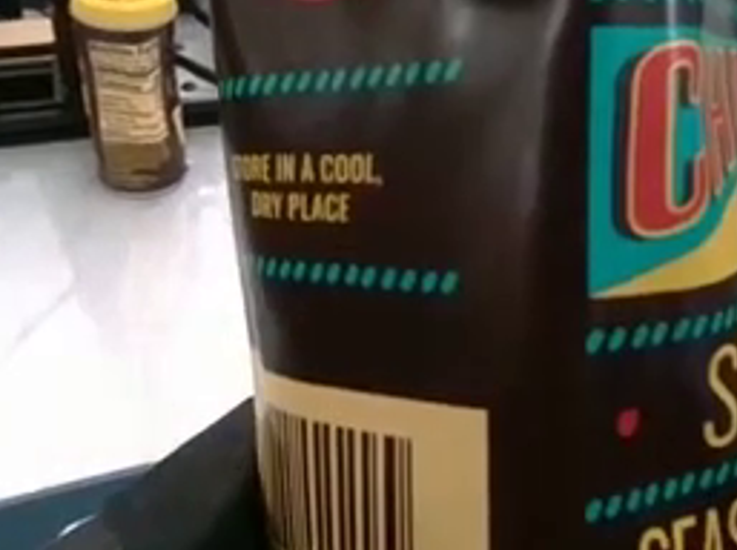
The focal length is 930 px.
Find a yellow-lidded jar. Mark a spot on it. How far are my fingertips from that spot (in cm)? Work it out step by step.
Where the fingertips would meet: at (500, 438), depth ≈ 10.9 cm
Yellow-lidded jar: at (124, 1), depth ≈ 45.5 cm
Forward = object depth - fingertip depth = 45.5 - 10.9 = 34.6 cm
Right of the fingertips ≈ -15.1 cm
Down from the fingertips ≈ -15.5 cm
Distance = √(forward² + right² + down²) = √(34.6² + (-15.1)² + (-15.5)²) = 40.8 cm
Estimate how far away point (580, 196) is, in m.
0.07
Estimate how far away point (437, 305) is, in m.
0.07
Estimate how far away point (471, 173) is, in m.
0.07
